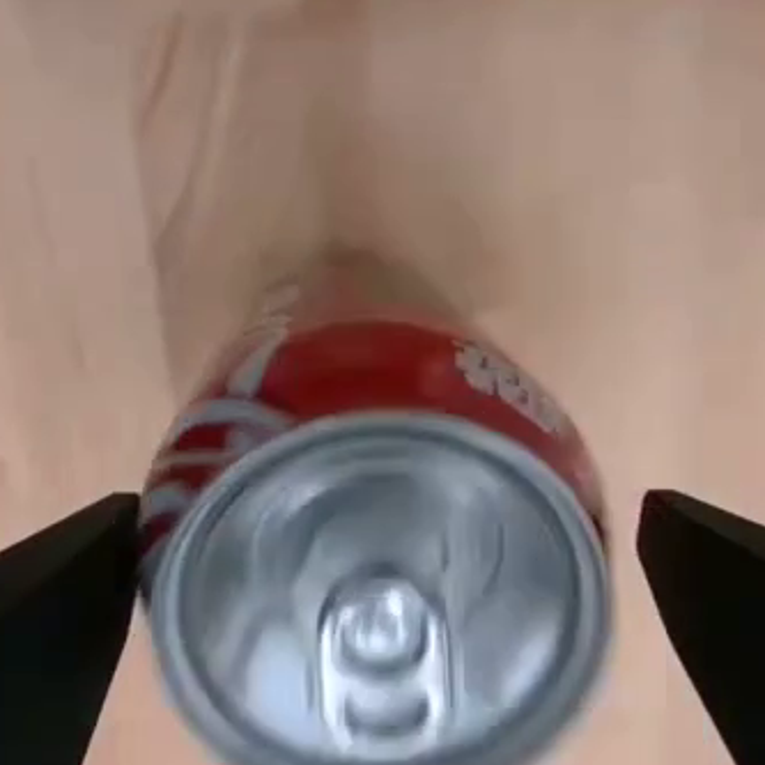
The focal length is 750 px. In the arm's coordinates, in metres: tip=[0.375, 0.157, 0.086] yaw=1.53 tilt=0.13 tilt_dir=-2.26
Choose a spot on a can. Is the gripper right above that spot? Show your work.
Can: pixel (377, 589)
Going straight down, the gripper lands at: (399, 517)
Error right in the image ≈ -0.002 m
Error up in the image ≈ 0.000 m
Image right, in the arm's axes = (cos(yaw), sin(yaw)) = (cos(1.53), sin(1.53)) = (0.041, 0.999)
Image up, in the arm's axes = (-sin(yaw), cos(yaw)) = (-0.999, 0.041)
Move = error right × image right + error up × image up = -0.002 × (0.041, 0.999) + 0.000 × (-0.999, 0.041) = (0.000, -0.002) m
New position = tip + move = (0.375, 0.157) + (0.000, -0.002) = (0.375, 0.155) m
Distance to move = √(0.000² + (-0.002)²) = 0.002 m
Lined up (within 0.02 m)? 0.002 < 0.02, so yes
